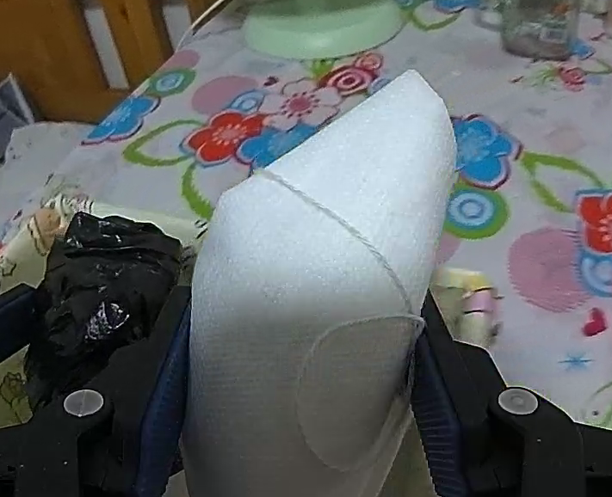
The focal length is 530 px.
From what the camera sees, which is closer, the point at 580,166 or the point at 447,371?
the point at 447,371

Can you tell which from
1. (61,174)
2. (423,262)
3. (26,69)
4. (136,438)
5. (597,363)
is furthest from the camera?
(26,69)

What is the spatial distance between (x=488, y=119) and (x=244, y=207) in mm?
338

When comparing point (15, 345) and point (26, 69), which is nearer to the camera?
point (15, 345)

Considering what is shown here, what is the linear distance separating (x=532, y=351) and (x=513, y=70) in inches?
11.26

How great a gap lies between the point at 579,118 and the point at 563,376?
0.235m

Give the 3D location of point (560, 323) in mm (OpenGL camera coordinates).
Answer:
(138, -45, -265)

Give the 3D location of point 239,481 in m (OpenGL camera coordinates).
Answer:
(-0.012, -0.046, -0.096)

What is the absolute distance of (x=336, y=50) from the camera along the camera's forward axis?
48.0cm

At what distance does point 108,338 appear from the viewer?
0.135 m

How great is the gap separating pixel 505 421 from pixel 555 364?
0.203 metres

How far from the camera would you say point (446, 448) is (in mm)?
79

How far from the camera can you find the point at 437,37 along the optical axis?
492 mm

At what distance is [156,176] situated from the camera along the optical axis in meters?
0.390

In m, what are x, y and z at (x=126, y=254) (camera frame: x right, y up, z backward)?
(-0.058, -0.003, -0.166)

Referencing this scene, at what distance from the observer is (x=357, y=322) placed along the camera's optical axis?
0.302ft

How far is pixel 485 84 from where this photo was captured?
1.394ft

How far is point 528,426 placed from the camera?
0.242 feet

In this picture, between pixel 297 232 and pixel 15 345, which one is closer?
pixel 297 232

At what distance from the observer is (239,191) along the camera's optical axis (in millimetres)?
107

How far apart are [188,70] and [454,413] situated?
0.489 m

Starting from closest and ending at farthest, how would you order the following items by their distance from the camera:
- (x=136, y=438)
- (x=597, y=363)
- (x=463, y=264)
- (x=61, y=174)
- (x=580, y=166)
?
1. (x=136, y=438)
2. (x=597, y=363)
3. (x=463, y=264)
4. (x=580, y=166)
5. (x=61, y=174)
